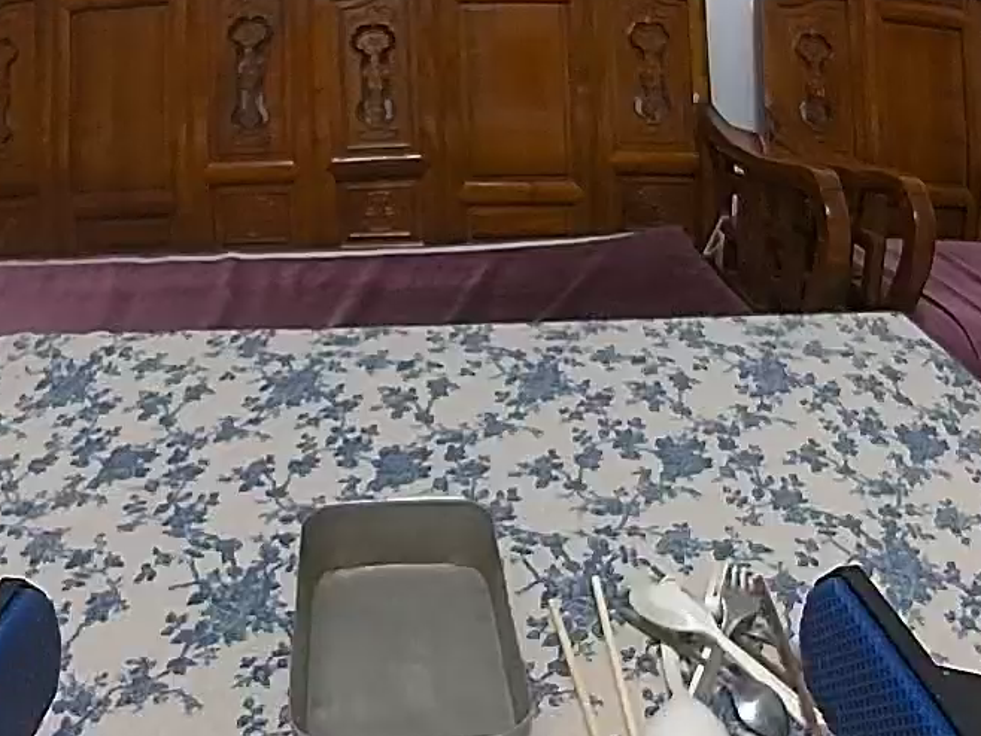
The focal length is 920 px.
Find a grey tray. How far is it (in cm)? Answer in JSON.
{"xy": [410, 692], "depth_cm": 50.3}
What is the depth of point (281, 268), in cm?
147.8
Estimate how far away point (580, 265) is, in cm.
146.0
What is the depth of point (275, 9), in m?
1.544
